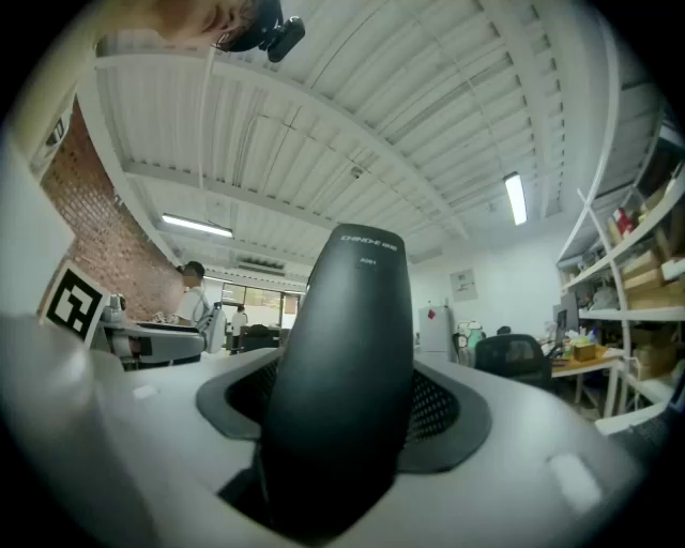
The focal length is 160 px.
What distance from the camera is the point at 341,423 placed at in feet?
0.186
